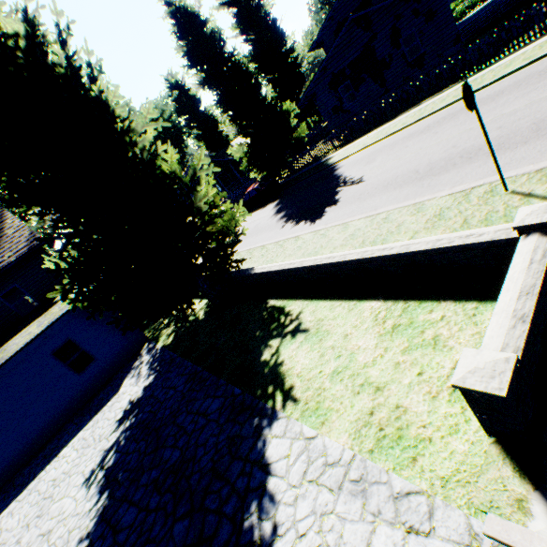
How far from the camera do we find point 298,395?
543 cm

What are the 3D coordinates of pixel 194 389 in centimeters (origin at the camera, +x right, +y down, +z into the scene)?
(-212, 313, 808)

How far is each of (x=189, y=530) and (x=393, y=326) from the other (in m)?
4.67

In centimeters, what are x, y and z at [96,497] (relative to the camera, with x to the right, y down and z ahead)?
(-409, 523, 696)

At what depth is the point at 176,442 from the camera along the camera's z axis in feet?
21.9

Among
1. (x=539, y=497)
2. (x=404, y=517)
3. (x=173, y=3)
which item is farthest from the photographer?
(x=173, y=3)

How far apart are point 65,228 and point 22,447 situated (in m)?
9.26

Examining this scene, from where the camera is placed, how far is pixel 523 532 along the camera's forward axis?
241cm

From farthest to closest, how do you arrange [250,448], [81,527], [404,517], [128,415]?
[128,415] → [81,527] → [250,448] → [404,517]

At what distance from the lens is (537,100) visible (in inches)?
339

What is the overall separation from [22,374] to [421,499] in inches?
594

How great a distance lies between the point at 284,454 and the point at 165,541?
2411 millimetres

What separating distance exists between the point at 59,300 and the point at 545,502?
1835 centimetres

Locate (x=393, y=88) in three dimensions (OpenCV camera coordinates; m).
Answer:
(9.10, -13.88, 22.64)

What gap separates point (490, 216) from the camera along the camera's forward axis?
5774 mm

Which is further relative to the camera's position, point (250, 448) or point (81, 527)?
point (81, 527)

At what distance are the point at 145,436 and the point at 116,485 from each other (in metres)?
1.16

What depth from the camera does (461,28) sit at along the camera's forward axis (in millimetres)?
26027

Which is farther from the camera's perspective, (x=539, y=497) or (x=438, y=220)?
(x=438, y=220)

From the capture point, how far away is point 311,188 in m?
18.6

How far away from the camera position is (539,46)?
12.0 meters

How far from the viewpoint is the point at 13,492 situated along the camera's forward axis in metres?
10.5
